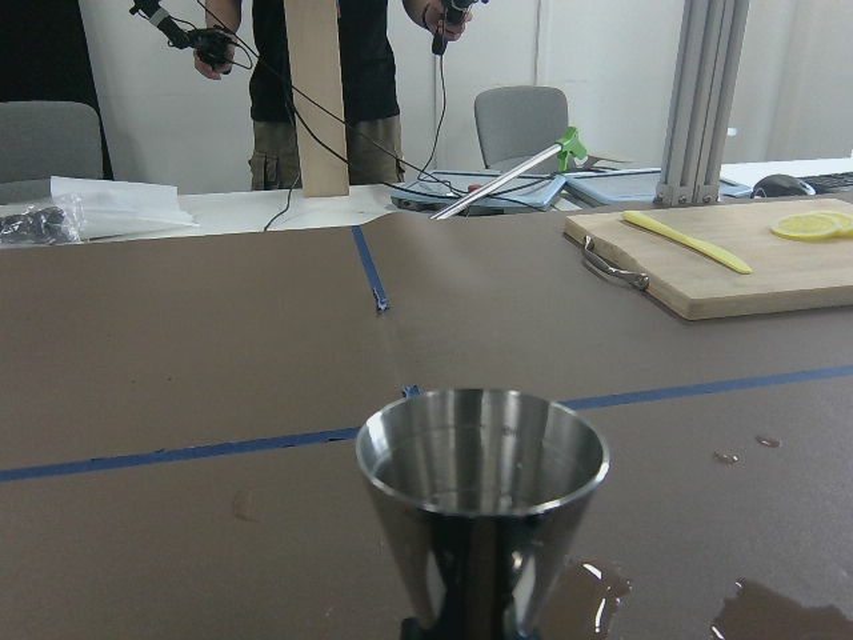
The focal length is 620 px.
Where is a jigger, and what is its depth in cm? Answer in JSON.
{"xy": [483, 496], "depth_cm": 19.3}
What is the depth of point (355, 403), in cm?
35.7
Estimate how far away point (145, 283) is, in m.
0.539
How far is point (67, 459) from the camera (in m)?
0.314
